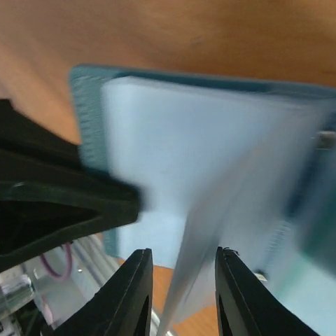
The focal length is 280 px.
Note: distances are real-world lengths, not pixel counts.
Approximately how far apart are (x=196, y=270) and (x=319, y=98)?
79 millimetres

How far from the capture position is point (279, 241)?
0.111 metres

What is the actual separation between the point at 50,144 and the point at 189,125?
2.27 inches

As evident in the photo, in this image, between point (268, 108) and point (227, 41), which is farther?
point (227, 41)

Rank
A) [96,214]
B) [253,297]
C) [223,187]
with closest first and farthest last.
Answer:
[253,297], [223,187], [96,214]

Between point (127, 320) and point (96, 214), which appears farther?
point (96, 214)

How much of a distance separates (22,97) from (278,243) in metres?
0.328

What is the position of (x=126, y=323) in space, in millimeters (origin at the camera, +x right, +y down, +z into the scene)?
(-10, 36, 64)

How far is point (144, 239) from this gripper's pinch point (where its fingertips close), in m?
0.033

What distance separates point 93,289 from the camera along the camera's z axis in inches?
13.14

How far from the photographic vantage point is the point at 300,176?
0.093 metres

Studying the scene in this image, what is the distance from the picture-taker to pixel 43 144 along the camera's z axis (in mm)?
106

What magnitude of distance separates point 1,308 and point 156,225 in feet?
2.370

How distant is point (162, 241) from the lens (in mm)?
120

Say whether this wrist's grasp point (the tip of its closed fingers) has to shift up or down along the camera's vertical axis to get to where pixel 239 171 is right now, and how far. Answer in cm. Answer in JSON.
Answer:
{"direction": "up", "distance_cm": 3.2}

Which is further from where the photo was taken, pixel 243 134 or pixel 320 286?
pixel 320 286

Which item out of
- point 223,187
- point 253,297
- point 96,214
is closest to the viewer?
point 253,297

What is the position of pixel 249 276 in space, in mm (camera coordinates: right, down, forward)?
(21, 28, 70)

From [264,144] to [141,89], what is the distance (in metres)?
0.039

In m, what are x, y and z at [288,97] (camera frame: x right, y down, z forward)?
(0.034, -0.020, 0.075)

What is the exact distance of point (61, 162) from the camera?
10.9 cm

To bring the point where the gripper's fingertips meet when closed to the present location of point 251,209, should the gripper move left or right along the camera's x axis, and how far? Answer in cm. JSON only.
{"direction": "right", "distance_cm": 2.4}

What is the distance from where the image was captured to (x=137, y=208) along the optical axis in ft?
0.358

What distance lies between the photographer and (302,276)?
0.109 metres

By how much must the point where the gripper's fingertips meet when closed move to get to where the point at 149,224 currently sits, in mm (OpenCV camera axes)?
(-13, -9, 21)

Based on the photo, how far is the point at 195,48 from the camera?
4.65 inches

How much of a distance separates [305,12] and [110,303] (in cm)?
9.8
